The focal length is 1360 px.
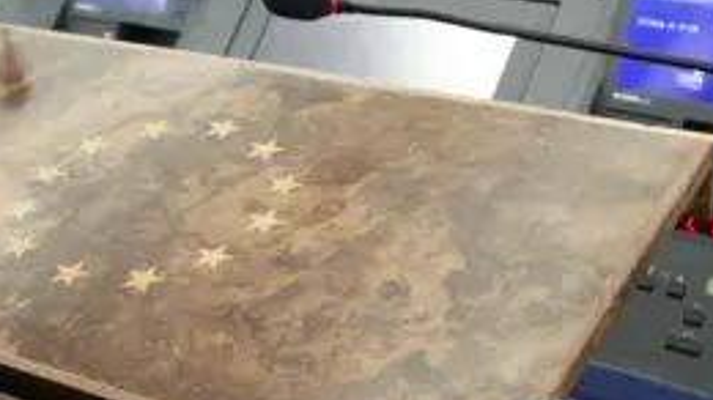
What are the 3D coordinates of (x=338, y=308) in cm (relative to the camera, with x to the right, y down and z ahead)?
(-1, 5, 67)

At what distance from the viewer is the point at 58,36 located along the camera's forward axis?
1.02m

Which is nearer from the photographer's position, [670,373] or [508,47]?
[670,373]

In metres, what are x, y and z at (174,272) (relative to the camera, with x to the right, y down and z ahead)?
(-0.10, 0.04, 0.71)

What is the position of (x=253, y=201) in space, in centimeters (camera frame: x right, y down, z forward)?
(-6, 0, 76)

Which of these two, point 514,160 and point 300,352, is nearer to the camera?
point 300,352

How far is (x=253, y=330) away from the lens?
2.17 feet

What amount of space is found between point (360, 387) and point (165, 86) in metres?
0.36

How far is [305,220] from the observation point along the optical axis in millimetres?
739

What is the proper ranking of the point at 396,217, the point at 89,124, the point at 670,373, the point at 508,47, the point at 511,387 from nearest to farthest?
the point at 511,387, the point at 396,217, the point at 89,124, the point at 670,373, the point at 508,47

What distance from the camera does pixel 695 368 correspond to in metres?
1.04

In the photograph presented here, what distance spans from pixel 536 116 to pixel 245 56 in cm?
61

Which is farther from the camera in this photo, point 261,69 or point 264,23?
point 264,23

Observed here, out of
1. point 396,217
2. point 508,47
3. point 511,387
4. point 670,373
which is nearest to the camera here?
point 511,387

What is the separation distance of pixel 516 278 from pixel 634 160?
125 millimetres

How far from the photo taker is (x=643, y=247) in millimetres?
675

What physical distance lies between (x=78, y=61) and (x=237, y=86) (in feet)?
0.45

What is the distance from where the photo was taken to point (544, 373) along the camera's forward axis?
2.01 feet

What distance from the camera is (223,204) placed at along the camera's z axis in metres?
0.77

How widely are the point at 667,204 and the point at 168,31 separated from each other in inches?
33.1

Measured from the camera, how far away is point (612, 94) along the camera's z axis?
122cm

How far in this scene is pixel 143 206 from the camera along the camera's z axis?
0.78m

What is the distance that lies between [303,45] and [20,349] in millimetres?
738
